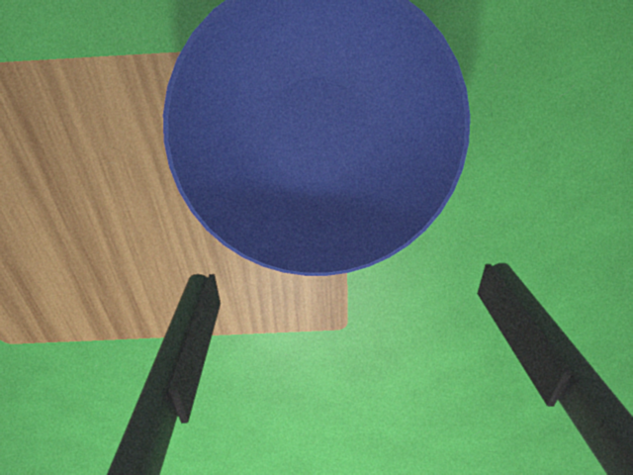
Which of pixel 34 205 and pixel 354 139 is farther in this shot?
pixel 34 205

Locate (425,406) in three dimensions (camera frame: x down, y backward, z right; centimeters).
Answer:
(20.1, -43.3, 13.0)

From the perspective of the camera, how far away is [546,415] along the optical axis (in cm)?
44.4

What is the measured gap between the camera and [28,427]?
0.45m

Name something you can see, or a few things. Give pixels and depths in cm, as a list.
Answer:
- bowl [316,130]: 26.0 cm

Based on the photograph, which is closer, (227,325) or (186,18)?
(186,18)

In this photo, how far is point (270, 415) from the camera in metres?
0.44

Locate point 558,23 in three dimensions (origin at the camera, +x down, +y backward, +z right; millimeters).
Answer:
(-136, -231, 154)

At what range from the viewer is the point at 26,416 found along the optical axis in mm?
436

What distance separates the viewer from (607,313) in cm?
35.9

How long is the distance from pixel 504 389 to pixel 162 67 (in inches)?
18.31

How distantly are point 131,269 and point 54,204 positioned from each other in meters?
0.08

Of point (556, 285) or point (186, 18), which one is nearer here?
point (186, 18)

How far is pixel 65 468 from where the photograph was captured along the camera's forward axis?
497 millimetres

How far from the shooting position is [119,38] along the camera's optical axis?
23.3 centimetres

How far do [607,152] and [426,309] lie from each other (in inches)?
7.58

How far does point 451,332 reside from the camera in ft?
1.22

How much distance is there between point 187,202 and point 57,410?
374 millimetres
